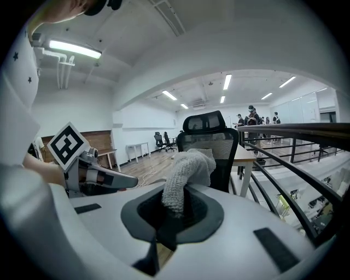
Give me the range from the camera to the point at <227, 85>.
2.68 m, roughly.
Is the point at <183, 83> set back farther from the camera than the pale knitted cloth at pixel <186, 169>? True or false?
true
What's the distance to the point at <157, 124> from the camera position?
The depth is 4.94 m.
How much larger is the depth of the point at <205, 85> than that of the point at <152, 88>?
Estimated 2.01 m.
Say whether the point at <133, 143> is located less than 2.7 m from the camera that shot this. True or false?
false
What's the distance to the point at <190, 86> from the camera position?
Its depth is about 3.77 m.
